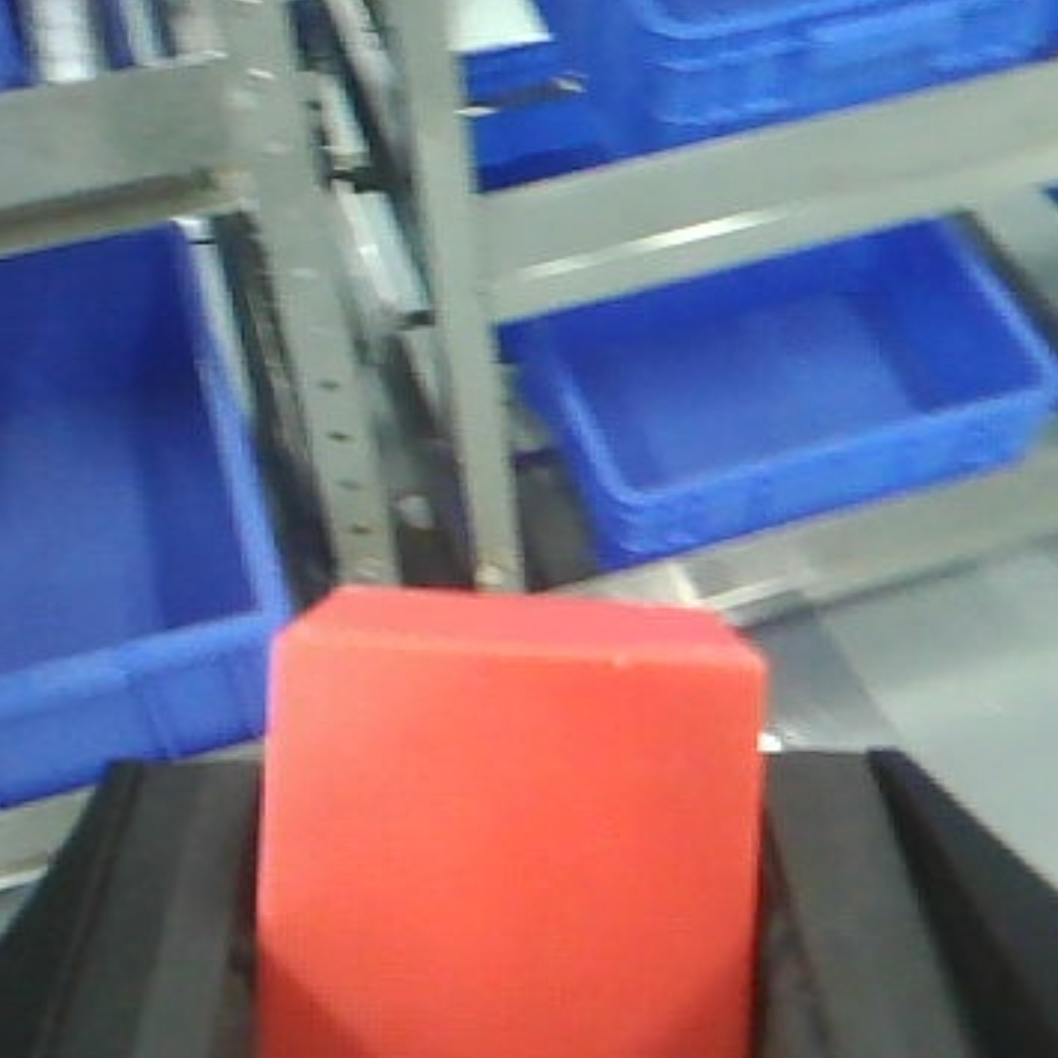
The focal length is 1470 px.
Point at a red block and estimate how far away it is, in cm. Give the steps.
Position in the image: (511, 782)
Edge pixels: (264, 852), (755, 880)
Apparent size = sqrt((755 - 264)^2 + (880 - 852)^2) = 492 px
True size: about 3.4 cm
Distance from the camera = focal length * true size / apparent size = 1470 * 3.4 / 492 = 10.2 cm
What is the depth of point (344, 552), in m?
1.171
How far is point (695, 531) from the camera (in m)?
1.267
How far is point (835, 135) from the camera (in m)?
1.048
